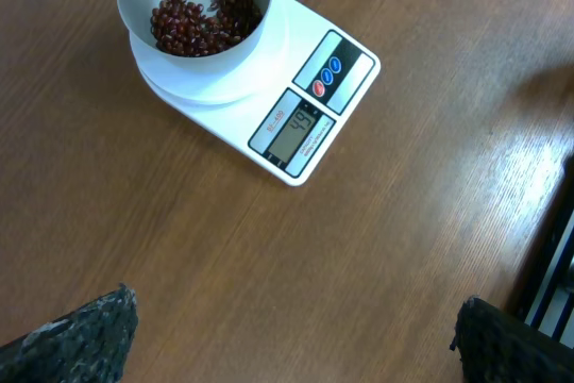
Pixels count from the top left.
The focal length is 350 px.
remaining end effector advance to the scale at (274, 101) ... 0.25 meters
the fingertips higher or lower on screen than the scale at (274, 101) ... lower
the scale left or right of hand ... left
